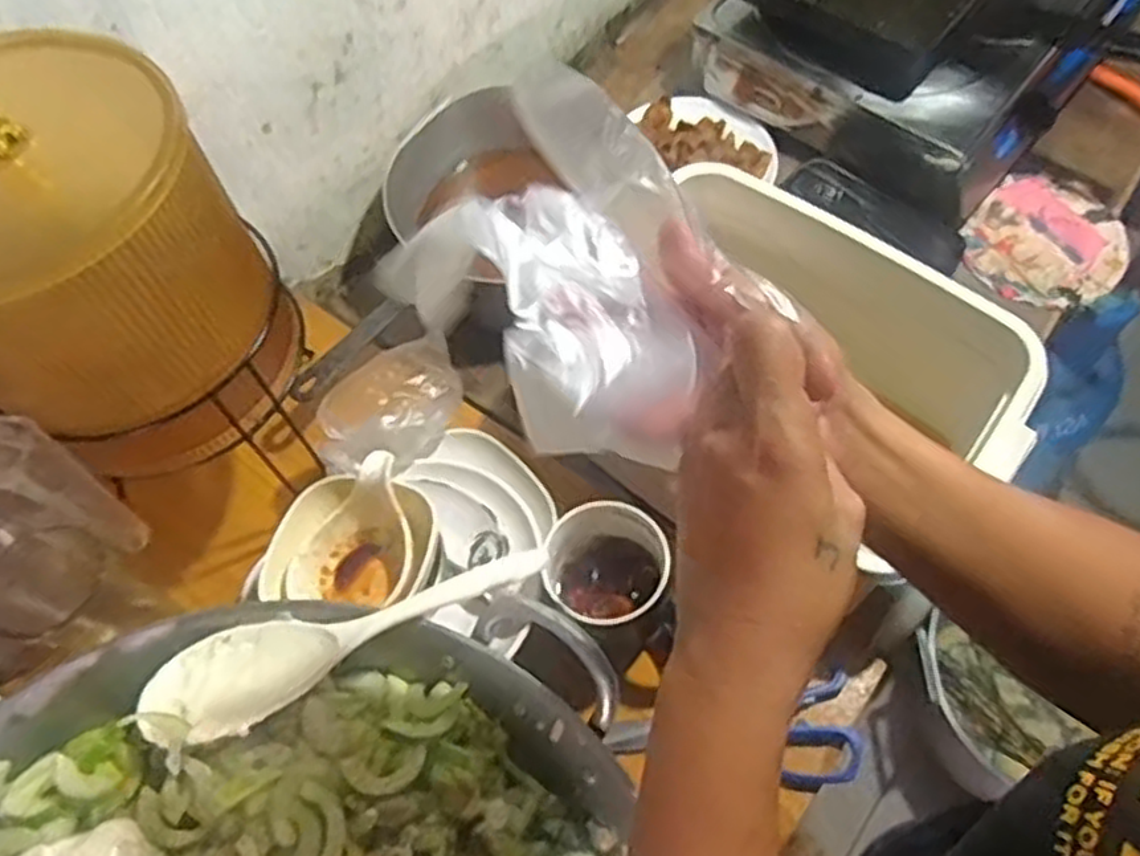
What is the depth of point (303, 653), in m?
0.47
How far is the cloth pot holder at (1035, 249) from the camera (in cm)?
88.9
